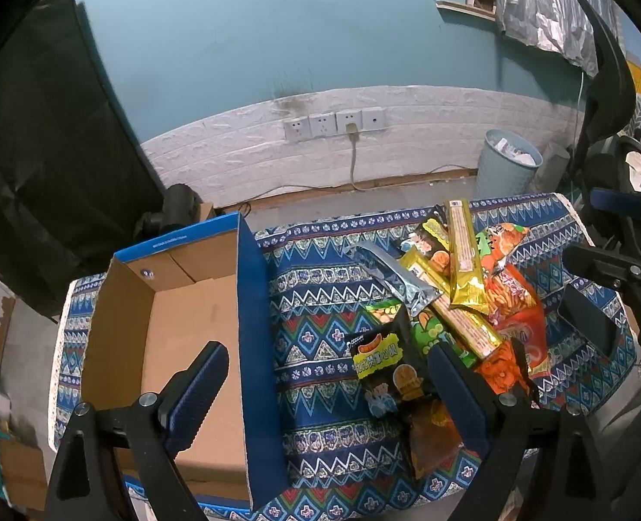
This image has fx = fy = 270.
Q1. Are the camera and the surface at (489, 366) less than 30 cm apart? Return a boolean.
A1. true

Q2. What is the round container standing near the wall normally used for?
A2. It is normally used for holding rubbish.

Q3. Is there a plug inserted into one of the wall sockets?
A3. Yes, a plug with a cable is inserted into one of the sockets.

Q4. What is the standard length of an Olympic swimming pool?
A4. 50 metres.

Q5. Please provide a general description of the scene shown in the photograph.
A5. An open, empty box stands beside a pile of colourful packaged snacks on a surface covered with a patterned cloth. Dark gripper arms reach in from the lower part of the view. Behind the surface are a painted wall with electrical sockets, a small bin and part of a dark chair.

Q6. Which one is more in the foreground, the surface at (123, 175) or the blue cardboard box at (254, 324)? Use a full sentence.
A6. Comparing how far the surface at (123, 175) and the blue cardboard box at (254, 324) are from the camera, the nearer is the blue cardboard box at (254, 324).

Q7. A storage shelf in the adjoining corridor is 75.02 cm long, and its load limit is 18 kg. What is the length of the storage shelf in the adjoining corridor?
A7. The storage shelf is 75.02 cm long.

